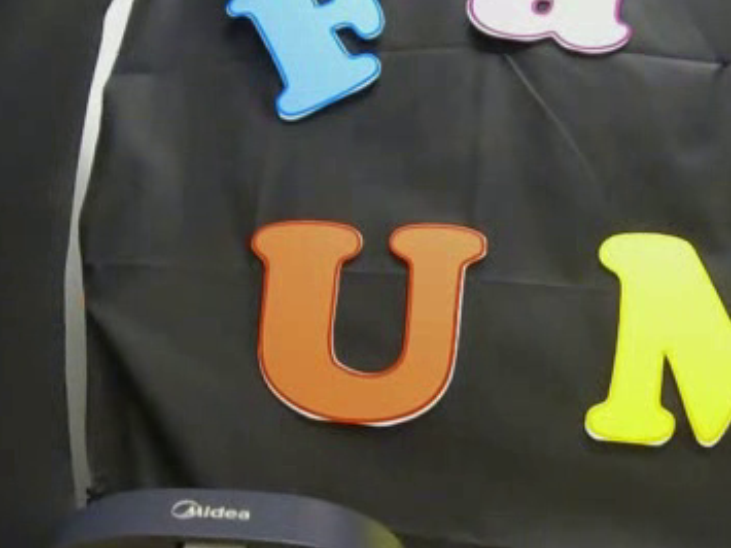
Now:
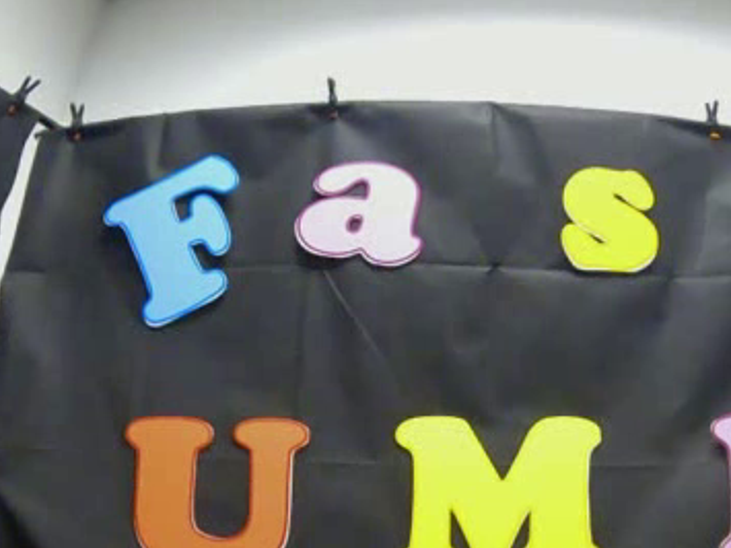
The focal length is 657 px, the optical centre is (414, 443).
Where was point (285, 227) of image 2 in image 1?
[453, 8]
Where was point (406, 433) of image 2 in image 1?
[613, 251]
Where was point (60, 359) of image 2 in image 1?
[175, 163]
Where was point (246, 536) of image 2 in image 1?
[398, 372]
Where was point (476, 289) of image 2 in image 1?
[702, 88]
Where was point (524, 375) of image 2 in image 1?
out of view
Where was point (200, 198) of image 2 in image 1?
out of view
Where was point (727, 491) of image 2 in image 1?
out of view
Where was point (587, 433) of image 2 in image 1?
out of view
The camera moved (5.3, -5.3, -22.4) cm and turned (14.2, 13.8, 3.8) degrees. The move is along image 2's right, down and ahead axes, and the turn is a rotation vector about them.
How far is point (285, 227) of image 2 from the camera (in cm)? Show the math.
Match in image 1: (453, 8)
Lens distortion: too large to triangulate
Depth ≈ 107.8 cm
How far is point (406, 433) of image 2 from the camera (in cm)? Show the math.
Match in image 1: (613, 251)
Lens distortion: too large to triangulate
Depth ≈ 103.8 cm
